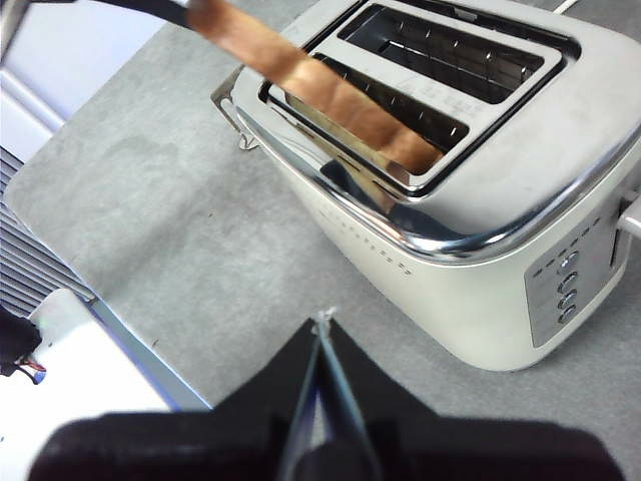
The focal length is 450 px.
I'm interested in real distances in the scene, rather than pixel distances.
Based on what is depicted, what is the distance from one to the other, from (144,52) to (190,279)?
57.7cm

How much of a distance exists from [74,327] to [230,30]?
47.0 cm

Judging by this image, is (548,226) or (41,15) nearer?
(548,226)

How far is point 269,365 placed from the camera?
0.10 metres

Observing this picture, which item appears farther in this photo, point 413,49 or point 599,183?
point 413,49

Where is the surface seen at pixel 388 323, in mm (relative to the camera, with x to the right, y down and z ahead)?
(51, 71, 383)

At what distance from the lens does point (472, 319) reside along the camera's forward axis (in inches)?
9.60

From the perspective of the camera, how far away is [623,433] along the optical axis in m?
0.28

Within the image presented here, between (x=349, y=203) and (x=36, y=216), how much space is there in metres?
0.66

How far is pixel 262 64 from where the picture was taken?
8.45 inches

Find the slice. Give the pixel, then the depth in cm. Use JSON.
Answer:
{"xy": [321, 95], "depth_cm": 21.3}

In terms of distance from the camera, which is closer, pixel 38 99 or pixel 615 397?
pixel 615 397

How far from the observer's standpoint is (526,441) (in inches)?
2.21

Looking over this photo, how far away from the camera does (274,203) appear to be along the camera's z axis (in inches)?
20.16

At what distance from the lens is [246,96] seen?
12.07 inches

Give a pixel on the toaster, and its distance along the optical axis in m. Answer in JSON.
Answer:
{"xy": [470, 210], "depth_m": 0.195}

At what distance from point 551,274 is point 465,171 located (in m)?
0.07

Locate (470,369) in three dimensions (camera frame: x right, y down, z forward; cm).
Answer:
(10.6, 9.7, 33.9)

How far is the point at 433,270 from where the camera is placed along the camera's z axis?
0.672 feet
